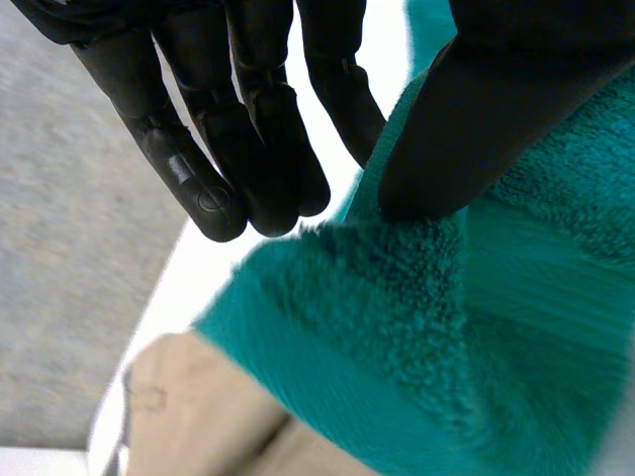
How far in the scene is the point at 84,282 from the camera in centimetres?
56.2

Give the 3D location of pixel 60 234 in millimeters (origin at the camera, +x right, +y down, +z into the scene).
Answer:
(-346, -4, 529)

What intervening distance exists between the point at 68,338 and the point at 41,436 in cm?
15.0

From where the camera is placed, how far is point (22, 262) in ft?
1.67

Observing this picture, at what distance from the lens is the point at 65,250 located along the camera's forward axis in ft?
1.76

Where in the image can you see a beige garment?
(194, 419)

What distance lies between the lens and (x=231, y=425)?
20.2 cm

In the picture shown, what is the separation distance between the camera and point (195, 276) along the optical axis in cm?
53.1

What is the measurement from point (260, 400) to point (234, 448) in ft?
0.09

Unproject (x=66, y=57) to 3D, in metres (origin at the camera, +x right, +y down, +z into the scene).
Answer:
(-0.314, -0.227, 0.493)

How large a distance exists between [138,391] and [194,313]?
0.13 m

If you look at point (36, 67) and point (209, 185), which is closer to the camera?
point (209, 185)

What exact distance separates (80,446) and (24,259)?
30.9 centimetres

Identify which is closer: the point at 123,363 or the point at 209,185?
the point at 209,185

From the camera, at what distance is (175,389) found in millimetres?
344

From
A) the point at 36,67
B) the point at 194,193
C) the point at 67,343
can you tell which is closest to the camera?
the point at 194,193

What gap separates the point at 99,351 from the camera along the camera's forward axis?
0.60 meters

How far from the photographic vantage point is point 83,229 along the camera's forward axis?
54.6cm
